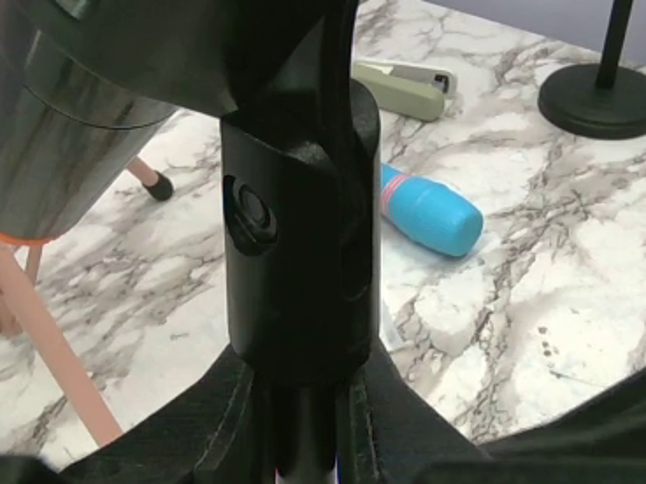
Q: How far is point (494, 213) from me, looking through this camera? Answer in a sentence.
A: The camera sees point (494, 213) at a depth of 20.9in.
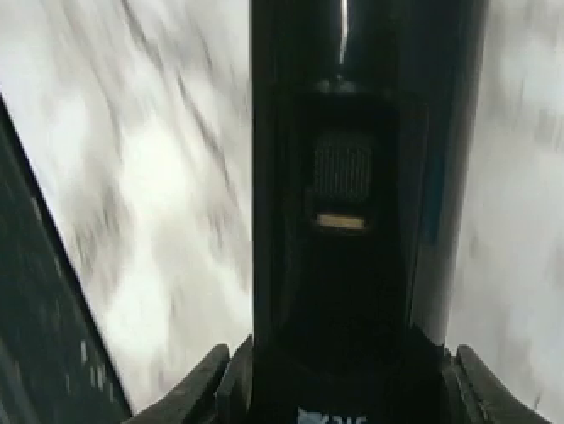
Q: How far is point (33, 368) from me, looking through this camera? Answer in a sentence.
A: The camera sees point (33, 368) at a depth of 11.7in.
